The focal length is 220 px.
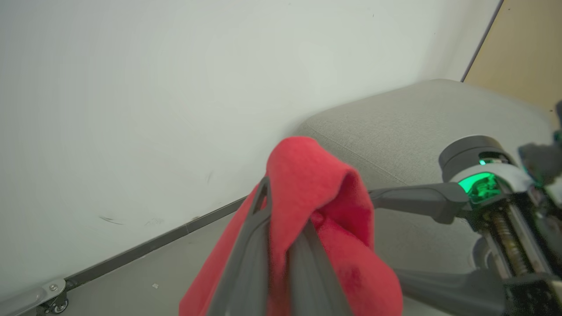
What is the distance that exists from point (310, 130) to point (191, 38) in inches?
13.99

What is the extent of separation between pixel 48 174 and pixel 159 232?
1.000 feet

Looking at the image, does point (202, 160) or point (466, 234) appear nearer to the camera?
point (466, 234)

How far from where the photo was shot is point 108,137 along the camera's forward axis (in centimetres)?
41.4

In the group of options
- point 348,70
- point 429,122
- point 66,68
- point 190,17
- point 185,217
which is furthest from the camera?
point 348,70

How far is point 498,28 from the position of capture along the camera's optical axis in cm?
131.9

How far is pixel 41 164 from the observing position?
1.208 ft

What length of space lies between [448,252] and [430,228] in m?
0.048

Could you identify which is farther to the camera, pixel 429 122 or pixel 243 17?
pixel 429 122

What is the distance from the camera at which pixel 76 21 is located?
0.305 meters

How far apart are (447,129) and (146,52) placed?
700mm

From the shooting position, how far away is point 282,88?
23.61 inches

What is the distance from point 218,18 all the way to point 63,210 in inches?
20.01

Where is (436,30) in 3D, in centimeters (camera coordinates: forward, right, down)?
(93.0, 70.3, -55.9)

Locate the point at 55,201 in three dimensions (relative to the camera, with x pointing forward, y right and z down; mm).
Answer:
(411, -449, 94)

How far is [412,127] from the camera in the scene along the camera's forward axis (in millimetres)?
540

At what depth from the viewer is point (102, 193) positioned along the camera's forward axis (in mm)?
460

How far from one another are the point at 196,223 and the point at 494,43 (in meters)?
2.083

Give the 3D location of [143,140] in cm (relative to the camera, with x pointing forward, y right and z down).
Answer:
(45.7, -29.1, -3.0)

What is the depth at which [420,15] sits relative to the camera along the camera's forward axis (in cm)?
80.0

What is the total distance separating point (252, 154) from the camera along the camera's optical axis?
669 millimetres

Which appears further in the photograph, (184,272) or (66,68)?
(184,272)

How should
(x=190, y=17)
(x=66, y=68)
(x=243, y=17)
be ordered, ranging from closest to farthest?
(x=66, y=68), (x=190, y=17), (x=243, y=17)
